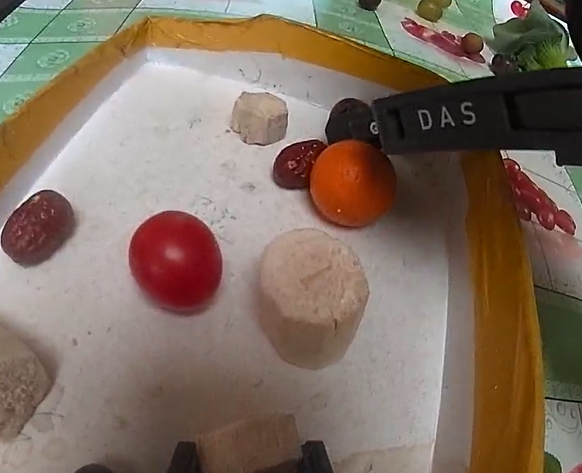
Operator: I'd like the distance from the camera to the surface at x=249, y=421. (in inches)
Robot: roughly 4.1 in
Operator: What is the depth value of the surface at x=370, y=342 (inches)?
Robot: roughly 6.0 in
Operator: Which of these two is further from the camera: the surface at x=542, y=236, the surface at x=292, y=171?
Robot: the surface at x=542, y=236
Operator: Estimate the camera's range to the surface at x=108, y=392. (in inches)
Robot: roughly 4.7 in
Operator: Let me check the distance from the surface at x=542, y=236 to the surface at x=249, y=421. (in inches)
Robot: roughly 8.1 in
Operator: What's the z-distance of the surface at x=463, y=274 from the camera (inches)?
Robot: roughly 6.8 in
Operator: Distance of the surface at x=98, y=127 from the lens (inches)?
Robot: roughly 7.5 in
